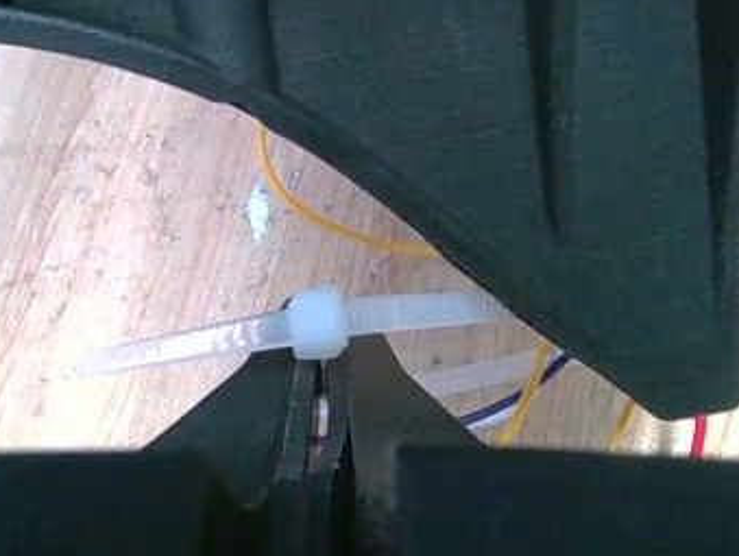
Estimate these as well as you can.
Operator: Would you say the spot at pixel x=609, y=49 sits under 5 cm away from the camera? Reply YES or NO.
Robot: NO
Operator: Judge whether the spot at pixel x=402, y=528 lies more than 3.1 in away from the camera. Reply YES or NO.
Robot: NO
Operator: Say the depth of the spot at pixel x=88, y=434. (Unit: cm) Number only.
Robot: 24.6
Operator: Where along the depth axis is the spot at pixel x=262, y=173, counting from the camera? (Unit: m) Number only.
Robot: 0.232
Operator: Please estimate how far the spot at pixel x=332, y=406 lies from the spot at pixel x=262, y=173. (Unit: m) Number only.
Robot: 0.145
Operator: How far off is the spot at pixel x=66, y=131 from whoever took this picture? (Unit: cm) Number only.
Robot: 27.8
